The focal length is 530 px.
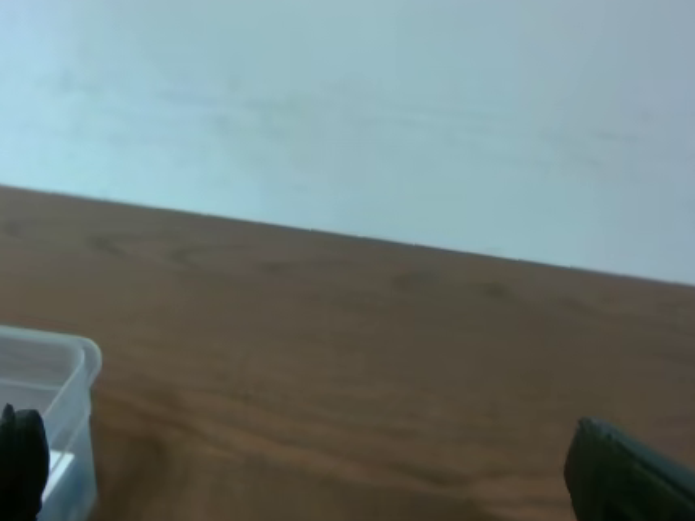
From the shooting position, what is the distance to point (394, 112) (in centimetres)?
54.6

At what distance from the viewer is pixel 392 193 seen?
0.58 metres

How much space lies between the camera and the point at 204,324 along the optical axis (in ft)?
1.44

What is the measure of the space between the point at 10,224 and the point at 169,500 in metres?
0.43

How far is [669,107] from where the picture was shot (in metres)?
0.52

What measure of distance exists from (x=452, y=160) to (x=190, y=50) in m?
0.30

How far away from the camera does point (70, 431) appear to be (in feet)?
0.76

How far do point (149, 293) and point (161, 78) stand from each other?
0.25 m

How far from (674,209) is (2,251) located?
27.04 inches

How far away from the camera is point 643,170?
54.4cm

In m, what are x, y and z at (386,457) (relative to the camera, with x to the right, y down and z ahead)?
(0.024, 0.125, 0.335)

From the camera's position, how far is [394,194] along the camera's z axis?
0.59 metres

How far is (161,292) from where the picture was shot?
47.4 cm

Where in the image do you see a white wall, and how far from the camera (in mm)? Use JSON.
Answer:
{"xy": [311, 107], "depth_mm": 554}

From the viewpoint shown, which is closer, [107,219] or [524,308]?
[524,308]

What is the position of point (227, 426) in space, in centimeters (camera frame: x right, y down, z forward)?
(-8.0, 11.0, 34.2)

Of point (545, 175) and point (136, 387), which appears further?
point (545, 175)

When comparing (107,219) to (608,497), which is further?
(107,219)
